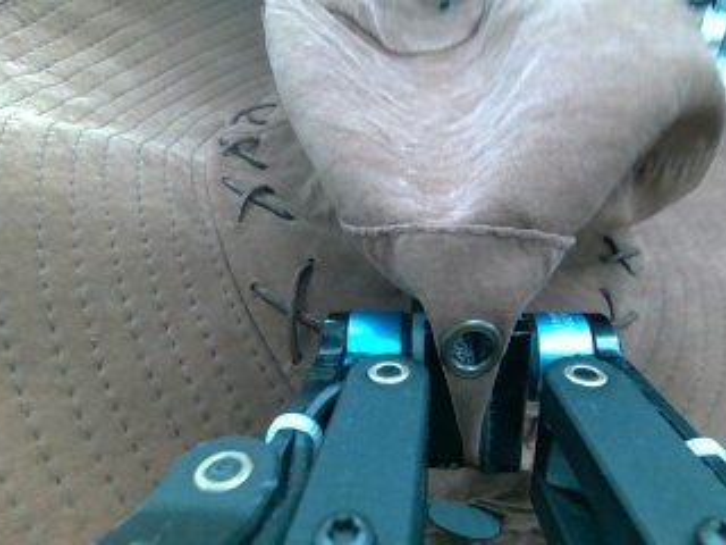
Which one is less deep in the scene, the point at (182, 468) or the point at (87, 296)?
Looks like the point at (182, 468).
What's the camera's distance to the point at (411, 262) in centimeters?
Close to 8.6 cm.
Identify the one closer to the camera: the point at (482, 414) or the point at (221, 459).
That would be the point at (221, 459).
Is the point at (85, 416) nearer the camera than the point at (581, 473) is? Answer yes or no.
no
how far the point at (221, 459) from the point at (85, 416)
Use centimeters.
9.7 cm
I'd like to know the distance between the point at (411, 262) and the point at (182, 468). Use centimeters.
Approximately 4.7 cm.
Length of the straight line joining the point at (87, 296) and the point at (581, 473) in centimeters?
It's about 16.3 cm.
